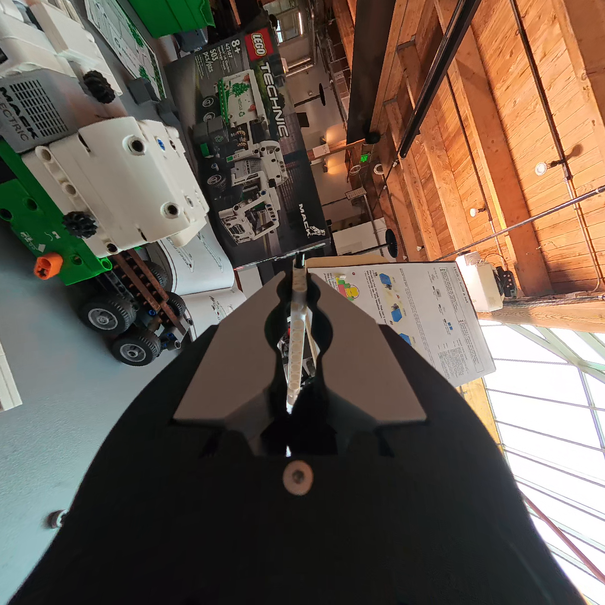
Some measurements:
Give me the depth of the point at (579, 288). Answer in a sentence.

I'd estimate 2.739 meters.

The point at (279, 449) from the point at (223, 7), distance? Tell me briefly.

About 4.540 meters, straight-line.

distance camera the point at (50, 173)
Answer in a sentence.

It's 0.125 meters away.

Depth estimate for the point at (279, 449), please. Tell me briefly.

Maybe 0.083 meters.

